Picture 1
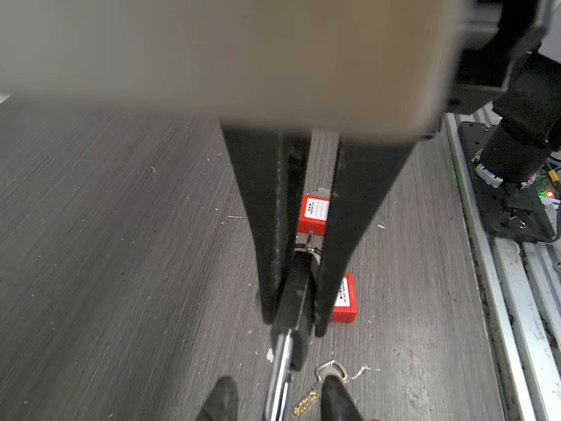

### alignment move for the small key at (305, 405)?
right by 0.025 meters and down by 0.148 meters

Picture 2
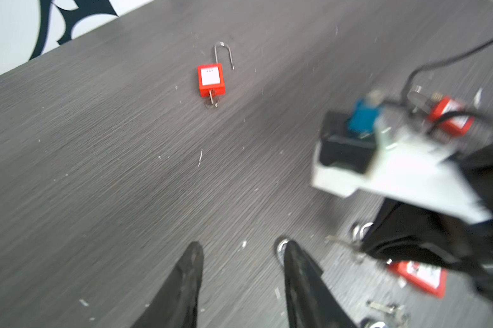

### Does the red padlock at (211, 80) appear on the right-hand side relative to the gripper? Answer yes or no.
no

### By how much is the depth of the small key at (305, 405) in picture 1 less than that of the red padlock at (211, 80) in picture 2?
0.083 meters

